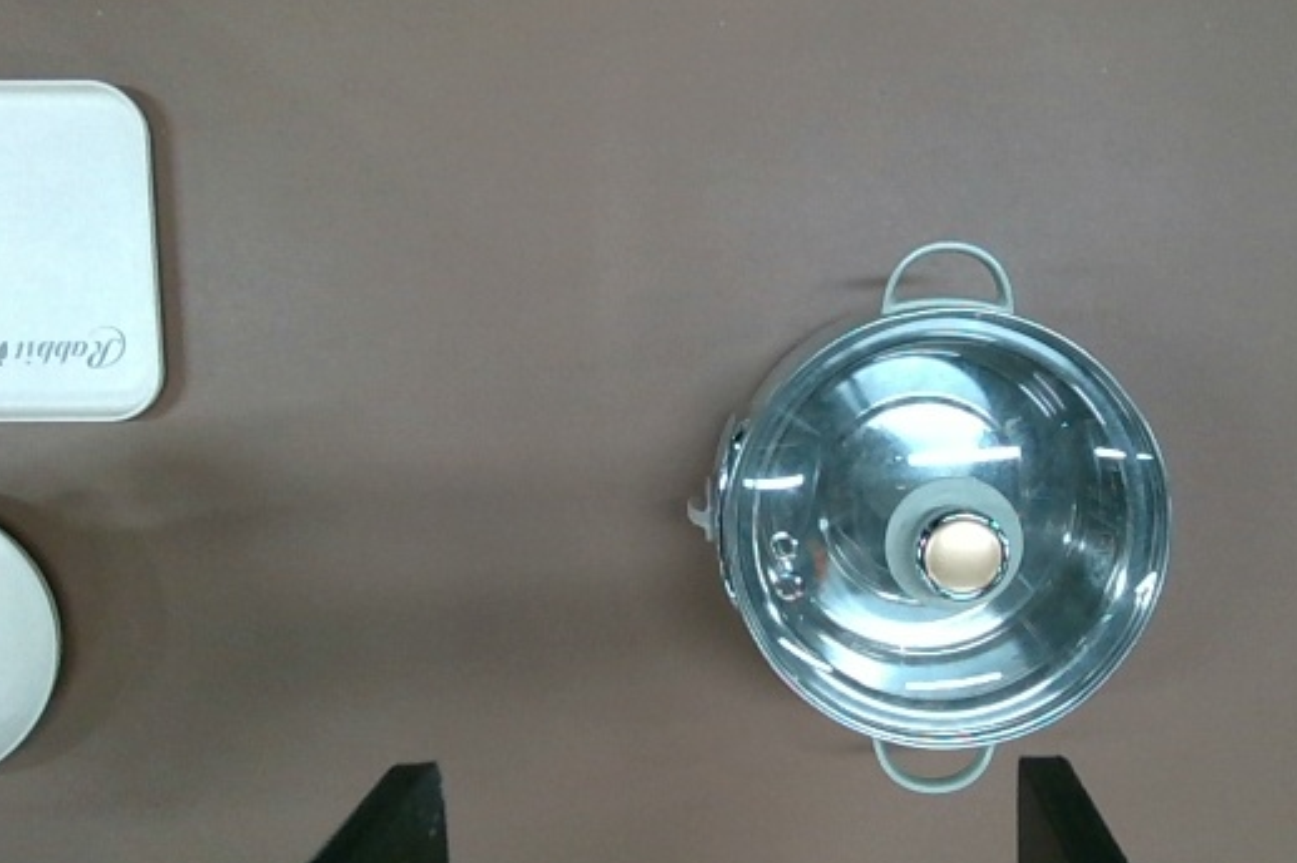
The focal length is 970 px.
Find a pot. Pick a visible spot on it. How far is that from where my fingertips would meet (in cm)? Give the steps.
Where the fingertips would meet: pixel (732, 776), depth ≈ 16.4 cm
Pot: pixel (942, 550), depth ≈ 48.1 cm
Ahead = object depth - fingertip depth = 48.1 - 16.4 = 31.7 cm
Right of the fingertips ≈ 8.3 cm
Down from the fingertips ≈ 0.3 cm
Distance = √(ahead² + right² + down²) = √(31.7² + 8.3² + 0.3²) = 32.8 cm
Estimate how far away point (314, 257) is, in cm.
64.1
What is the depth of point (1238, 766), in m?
0.673
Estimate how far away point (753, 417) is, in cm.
55.2
